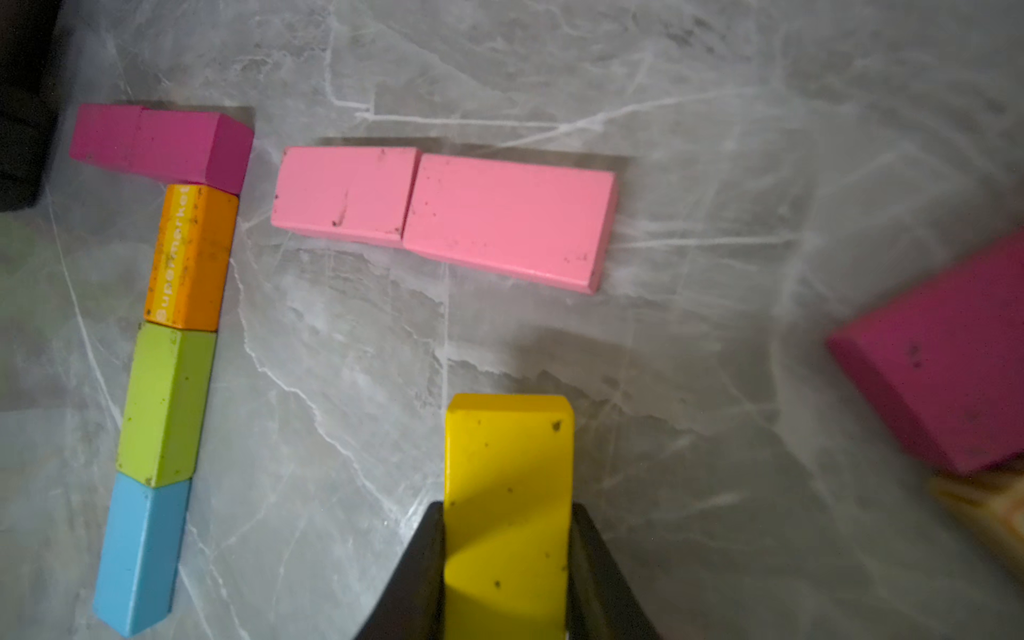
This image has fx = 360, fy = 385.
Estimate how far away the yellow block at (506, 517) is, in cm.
8.2
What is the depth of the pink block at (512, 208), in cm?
9.4
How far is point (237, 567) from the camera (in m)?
0.147
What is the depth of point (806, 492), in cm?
8.6
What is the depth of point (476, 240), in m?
0.104
